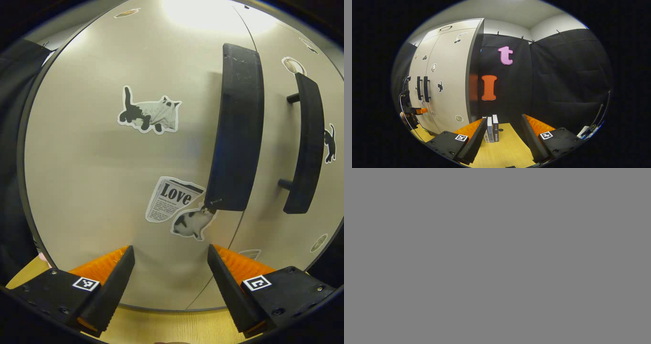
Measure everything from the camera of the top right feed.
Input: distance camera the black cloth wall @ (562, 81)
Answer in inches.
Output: 21.9
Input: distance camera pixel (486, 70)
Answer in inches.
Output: 31.8
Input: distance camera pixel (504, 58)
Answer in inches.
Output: 33.4
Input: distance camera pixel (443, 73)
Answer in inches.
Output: 10.6
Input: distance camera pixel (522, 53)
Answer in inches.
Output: 35.0
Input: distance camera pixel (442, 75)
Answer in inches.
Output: 10.6
